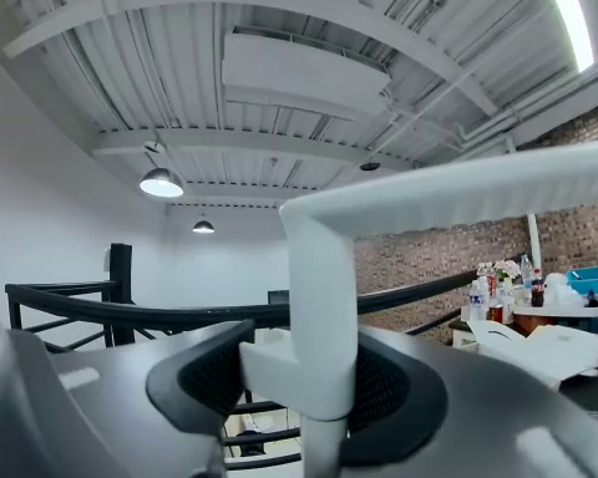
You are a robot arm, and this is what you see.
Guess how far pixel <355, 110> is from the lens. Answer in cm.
About 174.6 centimetres
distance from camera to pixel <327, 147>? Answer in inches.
About 108.3 inches
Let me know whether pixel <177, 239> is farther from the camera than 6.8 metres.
No
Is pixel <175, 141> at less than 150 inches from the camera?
Yes
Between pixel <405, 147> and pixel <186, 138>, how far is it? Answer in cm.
About 355.8 centimetres
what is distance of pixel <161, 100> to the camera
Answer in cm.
About 160.4 centimetres
